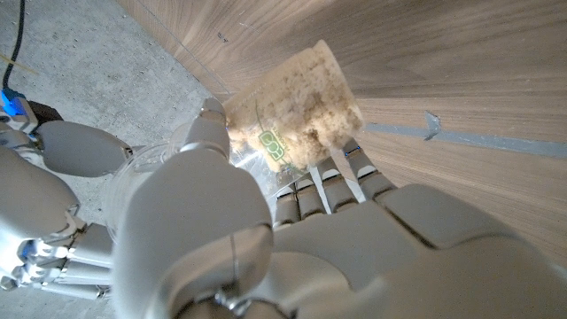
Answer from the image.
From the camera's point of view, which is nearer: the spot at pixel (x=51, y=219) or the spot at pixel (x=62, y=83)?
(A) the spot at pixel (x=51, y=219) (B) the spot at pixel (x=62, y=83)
A
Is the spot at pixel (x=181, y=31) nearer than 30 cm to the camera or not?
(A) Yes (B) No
B
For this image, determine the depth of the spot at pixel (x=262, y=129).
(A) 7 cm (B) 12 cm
B
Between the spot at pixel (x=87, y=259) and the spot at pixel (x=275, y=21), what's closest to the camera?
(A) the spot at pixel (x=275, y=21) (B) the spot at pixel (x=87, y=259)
B
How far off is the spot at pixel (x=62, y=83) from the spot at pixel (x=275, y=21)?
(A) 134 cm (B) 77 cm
B
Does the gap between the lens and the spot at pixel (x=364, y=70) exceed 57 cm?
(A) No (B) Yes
A
